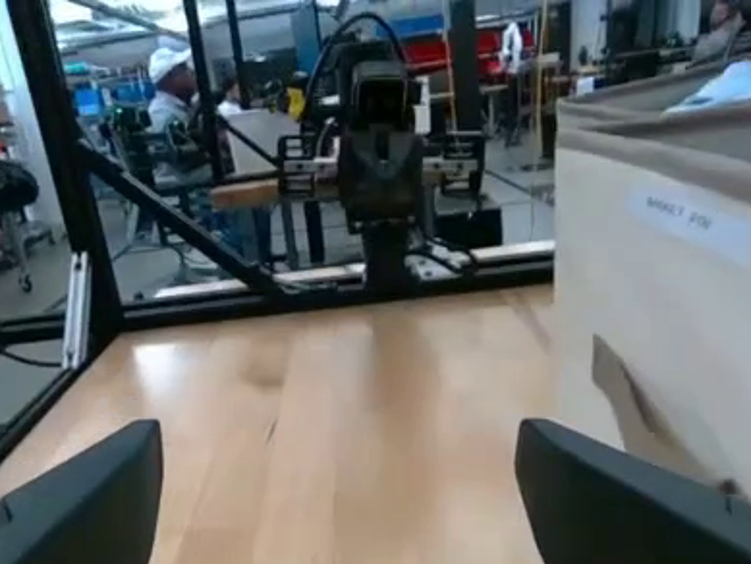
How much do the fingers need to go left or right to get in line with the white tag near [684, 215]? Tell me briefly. Roughly 4.8 in right for the white tag near [684, 215].
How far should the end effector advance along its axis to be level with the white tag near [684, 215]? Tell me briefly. 4.5 in or so.
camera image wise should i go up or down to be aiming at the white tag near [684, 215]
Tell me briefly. Up from the camera's view.
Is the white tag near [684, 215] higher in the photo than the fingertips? Yes.
